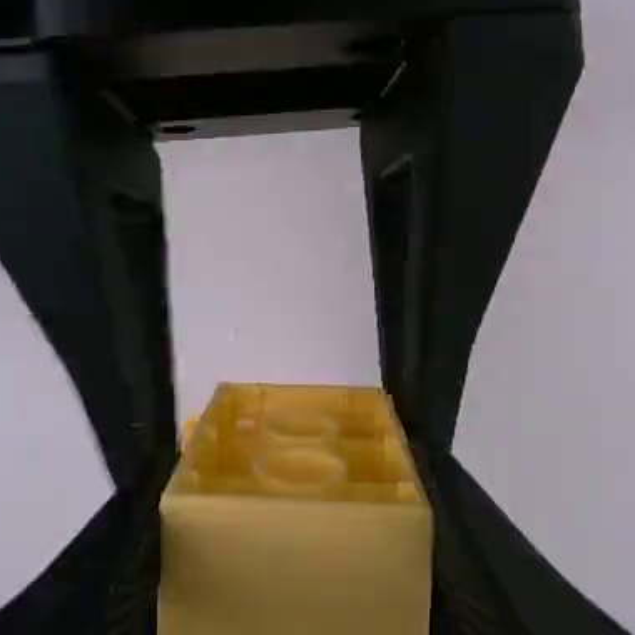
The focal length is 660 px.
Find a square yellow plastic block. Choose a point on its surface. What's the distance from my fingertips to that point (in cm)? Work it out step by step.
Where the fingertips would meet: at (300, 481), depth: about 9.5 cm
Square yellow plastic block: at (296, 510), depth: about 7.5 cm
Forward = object depth - fingertip depth = 7.5 - 9.5 = -2.0 cm
Right of the fingertips: about -0.1 cm
Down from the fingertips: about -0.4 cm
Straight-line distance = sqrt(forward^2 + right^2 + down^2) = sqrt((-2.0)^2 + (-0.1)^2 + (-0.4)^2) = 2.0 cm
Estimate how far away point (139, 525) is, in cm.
6.9
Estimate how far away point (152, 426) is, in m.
0.105
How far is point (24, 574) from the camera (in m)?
0.337
